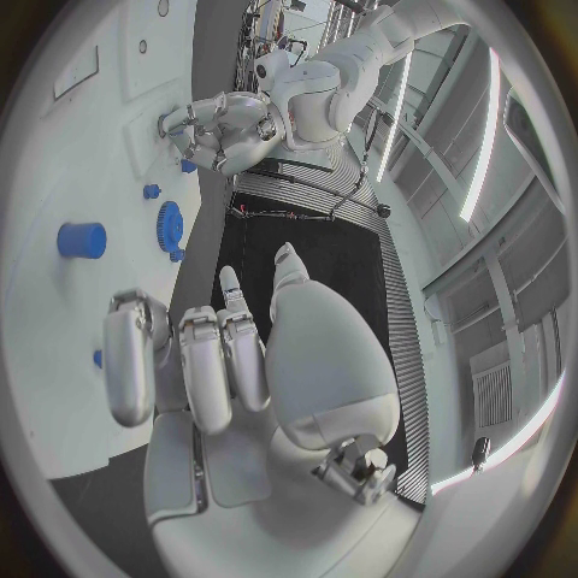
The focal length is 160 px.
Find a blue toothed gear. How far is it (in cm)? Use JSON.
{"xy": [169, 223], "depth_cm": 19.0}
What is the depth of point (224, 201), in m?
0.62
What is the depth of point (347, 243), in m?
1.18
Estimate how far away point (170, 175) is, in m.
0.18
